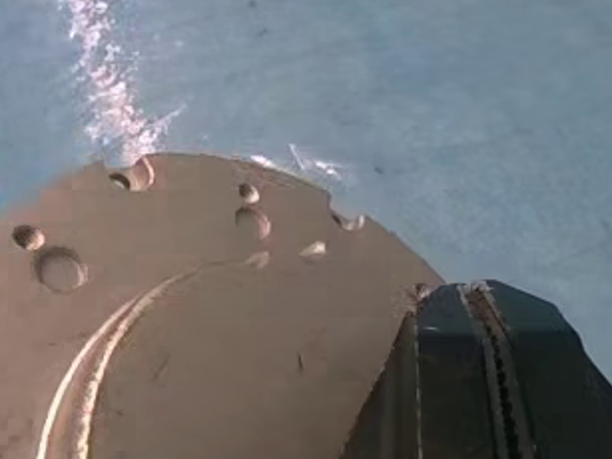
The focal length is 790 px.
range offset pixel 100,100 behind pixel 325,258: 14.6 centimetres
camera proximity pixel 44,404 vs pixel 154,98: pixel 44,404
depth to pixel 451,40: 26.9 centimetres
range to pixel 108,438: 8.7 centimetres
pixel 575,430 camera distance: 6.7 centimetres
